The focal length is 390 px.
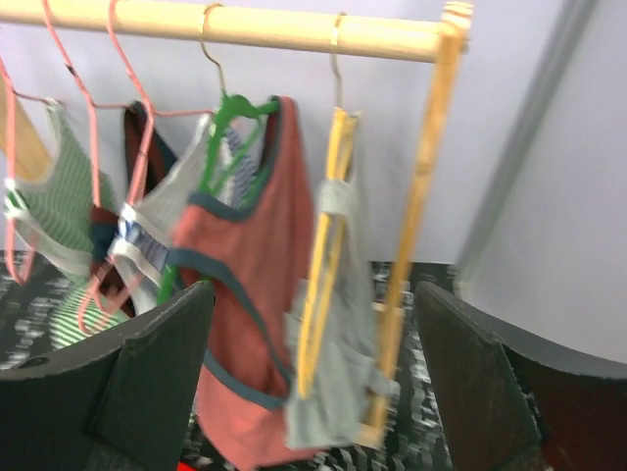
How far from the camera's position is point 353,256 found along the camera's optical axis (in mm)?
416

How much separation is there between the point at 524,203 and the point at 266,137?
0.405 meters

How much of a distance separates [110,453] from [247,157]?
1.364ft

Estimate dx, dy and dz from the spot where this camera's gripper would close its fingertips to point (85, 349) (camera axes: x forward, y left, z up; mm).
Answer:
(-67, 48, -4)

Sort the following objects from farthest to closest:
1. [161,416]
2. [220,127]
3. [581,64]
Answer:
[581,64] → [220,127] → [161,416]

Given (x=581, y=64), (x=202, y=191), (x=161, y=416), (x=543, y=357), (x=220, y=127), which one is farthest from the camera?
(x=581, y=64)

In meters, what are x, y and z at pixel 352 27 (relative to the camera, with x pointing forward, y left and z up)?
(0.287, -0.026, 0.159)

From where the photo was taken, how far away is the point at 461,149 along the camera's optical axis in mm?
632

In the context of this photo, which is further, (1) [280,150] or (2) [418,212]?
(1) [280,150]

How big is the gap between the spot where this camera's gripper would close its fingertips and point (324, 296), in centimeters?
16.5

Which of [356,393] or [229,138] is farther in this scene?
[229,138]

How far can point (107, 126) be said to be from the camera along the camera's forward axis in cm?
62.5

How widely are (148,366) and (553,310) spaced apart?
0.554 m

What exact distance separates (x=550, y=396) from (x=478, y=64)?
567 mm

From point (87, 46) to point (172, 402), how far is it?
1.991ft

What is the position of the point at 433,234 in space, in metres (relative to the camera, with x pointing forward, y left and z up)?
(0.790, -0.239, 0.012)

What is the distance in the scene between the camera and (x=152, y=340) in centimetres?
9.3

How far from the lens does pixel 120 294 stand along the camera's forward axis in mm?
356

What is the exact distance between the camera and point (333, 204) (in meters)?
0.316

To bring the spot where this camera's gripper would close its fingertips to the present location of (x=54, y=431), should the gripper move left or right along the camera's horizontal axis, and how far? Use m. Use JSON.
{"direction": "left", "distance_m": 0.039}

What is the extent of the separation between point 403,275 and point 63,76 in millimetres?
569

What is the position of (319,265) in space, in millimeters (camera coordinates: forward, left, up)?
(293, -2, -20)

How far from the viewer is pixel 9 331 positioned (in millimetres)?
760

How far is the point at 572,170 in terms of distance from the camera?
474 mm

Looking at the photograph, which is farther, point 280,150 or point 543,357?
point 280,150

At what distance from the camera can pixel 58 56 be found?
1.791 feet

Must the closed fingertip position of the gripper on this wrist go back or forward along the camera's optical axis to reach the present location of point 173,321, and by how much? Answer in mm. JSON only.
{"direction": "back", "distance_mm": 43}
